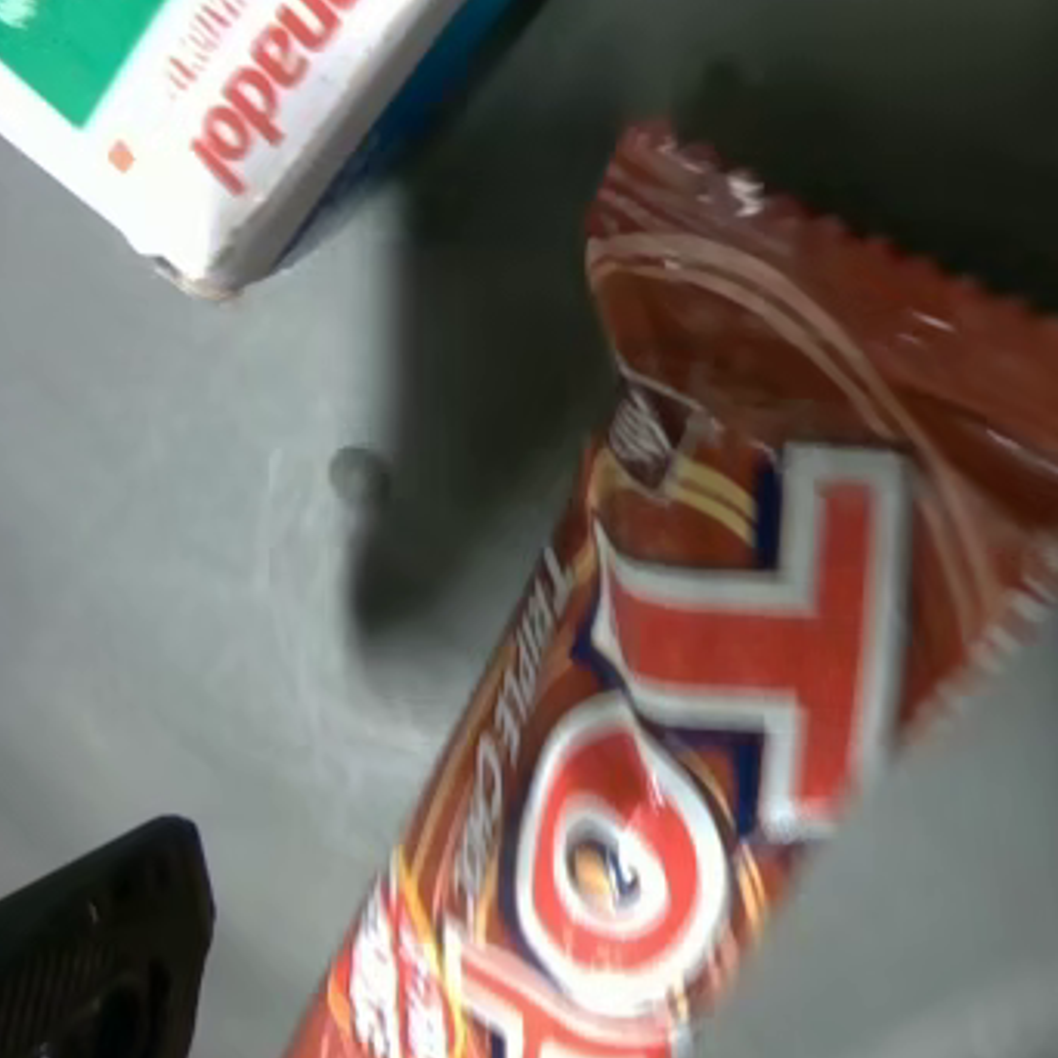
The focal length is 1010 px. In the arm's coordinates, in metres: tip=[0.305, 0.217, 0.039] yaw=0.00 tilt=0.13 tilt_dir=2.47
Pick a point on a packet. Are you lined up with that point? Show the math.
Packet: at (883, 447)
Going straight down, the gripper lands at: (660, 868)
Offset right in the image ≈ 0.017 m
Offset up in the image ≈ 0.043 m
Image right, in the arm's axes = (cos(yaw), sin(yaw)) = (cos(0.00), sin(0.00)) = (1.000, 0.000)
Image up, in the arm's axes = (-sin(yaw), cos(yaw)) = (0.000, 1.000)
Move = offset right · image right + offset up · image up = 0.017 · (1.000, 0.000) + 0.043 · (0.000, 1.000) = (0.017, 0.043) m
New position = tip + move = (0.305, 0.217) + (0.017, 0.043) = (0.322, 0.260) m
Distance to move = √(0.017² + 0.043²) = 0.046 m
Lined up (within 0.02 m)? 0.046 ≥ 0.02, so no
